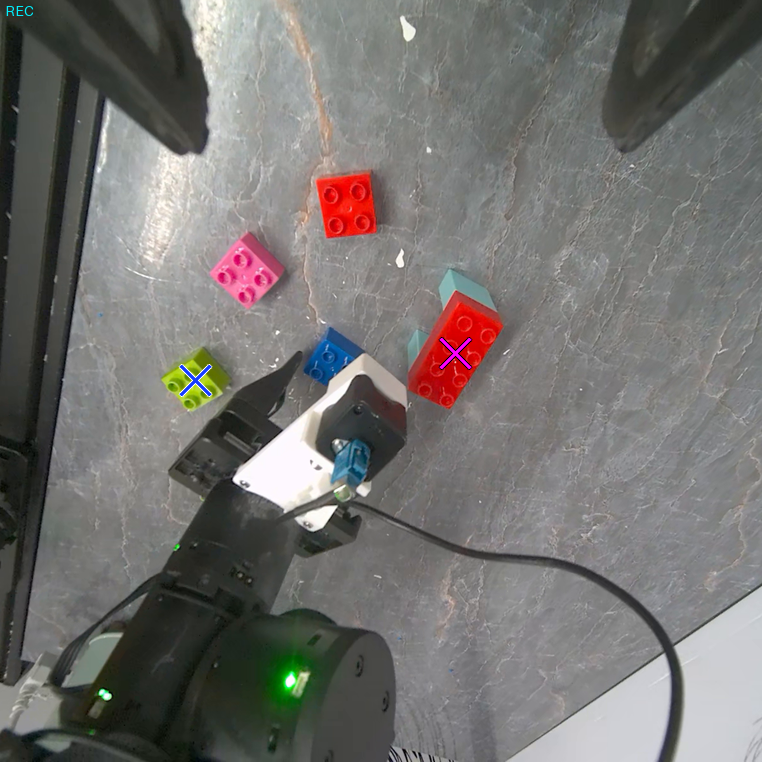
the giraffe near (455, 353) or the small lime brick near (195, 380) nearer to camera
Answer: the giraffe
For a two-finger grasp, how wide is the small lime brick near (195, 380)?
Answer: 38 mm
